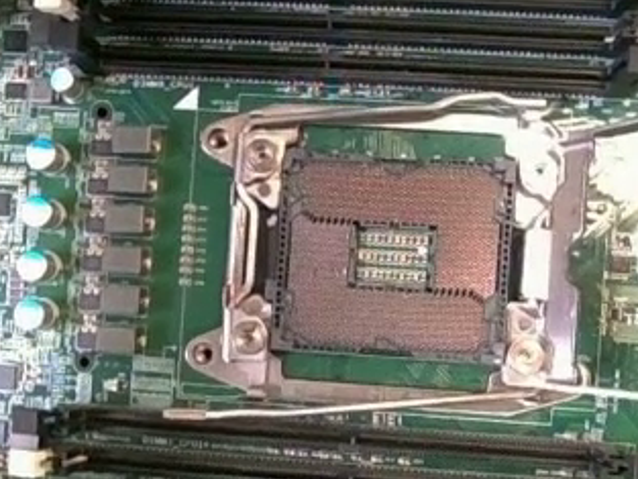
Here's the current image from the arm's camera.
How far off is pixel (604, 29) from whoever took this picture? (Unit: m) Number only.
0.209
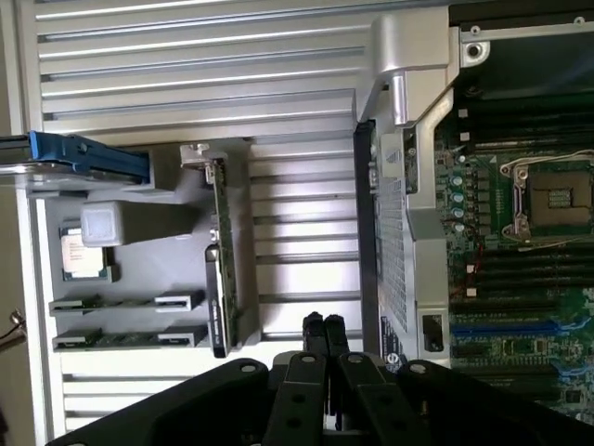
How far off is pixel (447, 85) from whoever took this picture? (Unit: m) Number only.
0.190
